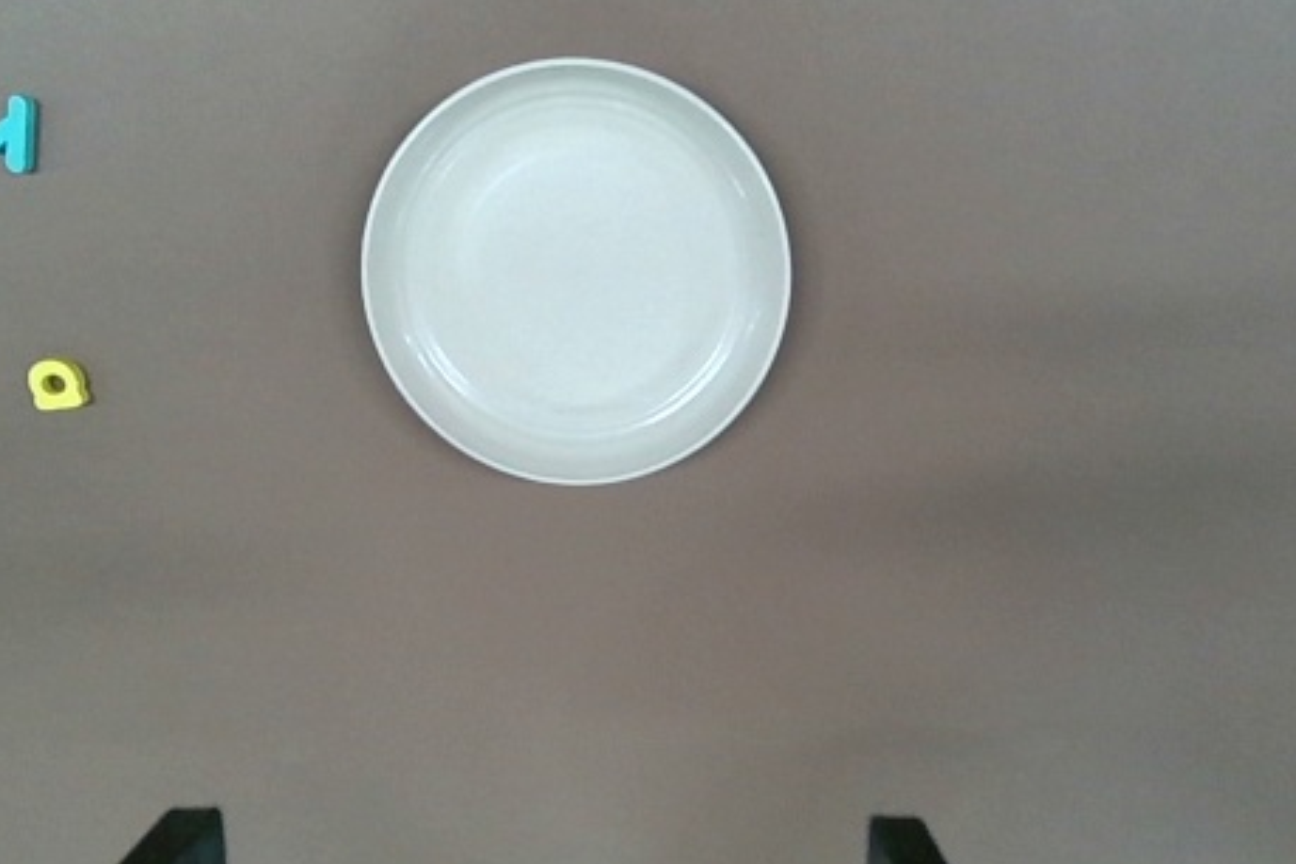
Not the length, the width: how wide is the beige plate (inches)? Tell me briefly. Something like 8 inches.
